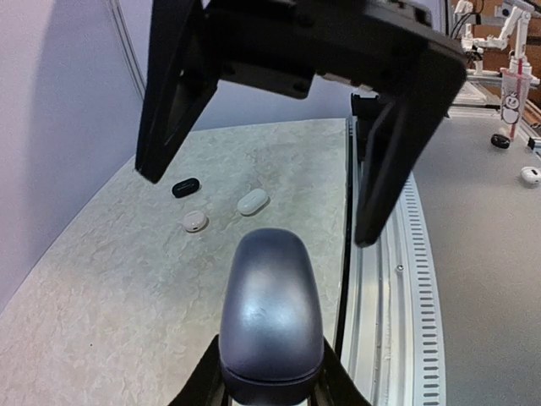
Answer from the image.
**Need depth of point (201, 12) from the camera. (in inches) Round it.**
4

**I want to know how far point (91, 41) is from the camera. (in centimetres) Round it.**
71

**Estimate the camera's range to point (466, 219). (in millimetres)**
419

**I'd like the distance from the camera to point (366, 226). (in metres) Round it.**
0.10

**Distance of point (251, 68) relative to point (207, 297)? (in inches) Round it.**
14

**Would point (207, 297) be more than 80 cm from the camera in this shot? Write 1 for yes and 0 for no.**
0

